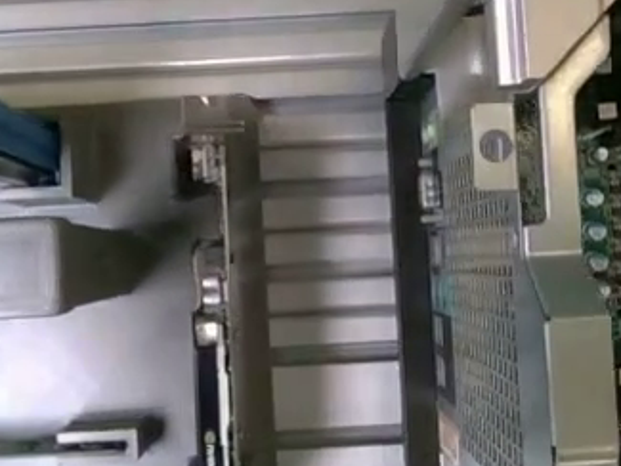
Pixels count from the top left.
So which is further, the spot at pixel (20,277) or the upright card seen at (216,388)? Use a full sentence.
Between the upright card seen at (216,388) and the spot at pixel (20,277), the one that lies farther from the camera is the upright card seen at (216,388).

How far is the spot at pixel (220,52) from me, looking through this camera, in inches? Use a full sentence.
The estimated depth of the spot at pixel (220,52) from the camera is 14.4 inches.

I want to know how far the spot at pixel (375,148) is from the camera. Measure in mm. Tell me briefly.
The depth of the spot at pixel (375,148) is 364 millimetres.

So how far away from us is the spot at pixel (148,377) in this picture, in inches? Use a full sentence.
Measured from the camera, the spot at pixel (148,377) is 13.8 inches away.

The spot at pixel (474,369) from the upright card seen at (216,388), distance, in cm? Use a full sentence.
The direct distance between the spot at pixel (474,369) and the upright card seen at (216,388) works out to 9.4 centimetres.

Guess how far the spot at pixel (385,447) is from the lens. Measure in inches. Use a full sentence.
The range from the camera to the spot at pixel (385,447) is 14.1 inches.

